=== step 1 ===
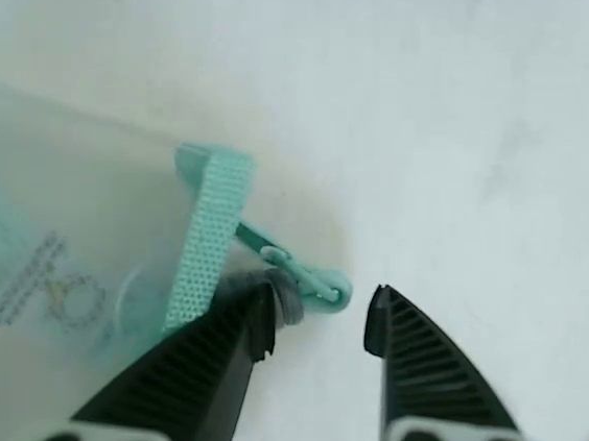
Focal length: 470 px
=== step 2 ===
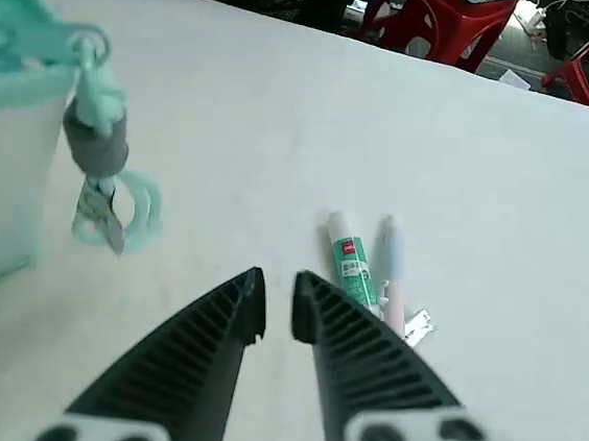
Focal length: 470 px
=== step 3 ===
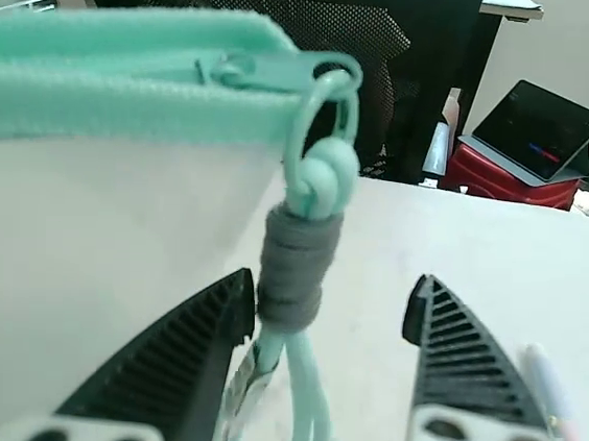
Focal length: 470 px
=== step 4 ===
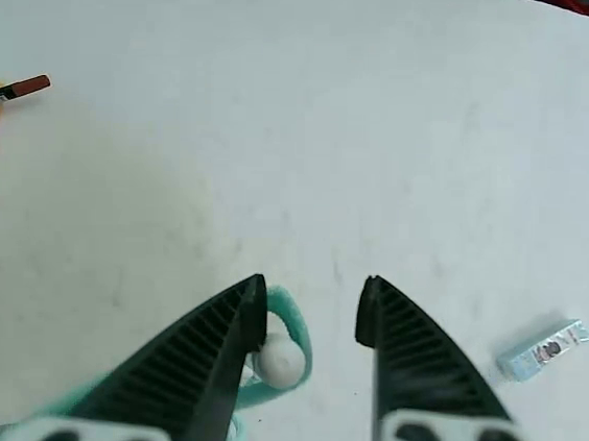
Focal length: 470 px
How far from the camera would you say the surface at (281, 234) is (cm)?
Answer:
Estimated at 34.5 cm.
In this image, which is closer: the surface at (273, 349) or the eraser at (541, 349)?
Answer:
The surface at (273, 349) is the nearer one.
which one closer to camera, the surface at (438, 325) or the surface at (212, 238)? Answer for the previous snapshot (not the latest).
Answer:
The surface at (438, 325).
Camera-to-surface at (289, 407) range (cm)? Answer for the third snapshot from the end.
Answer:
28.9 cm.
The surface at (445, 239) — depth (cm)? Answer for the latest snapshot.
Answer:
The depth is 34.9 cm.
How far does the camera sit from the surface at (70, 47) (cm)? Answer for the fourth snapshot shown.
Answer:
Its depth is about 37.3 cm.
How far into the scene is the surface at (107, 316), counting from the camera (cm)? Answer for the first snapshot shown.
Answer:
Close to 13.4 cm.
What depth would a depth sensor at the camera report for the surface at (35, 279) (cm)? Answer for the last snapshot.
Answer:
About 32.9 cm from the camera.
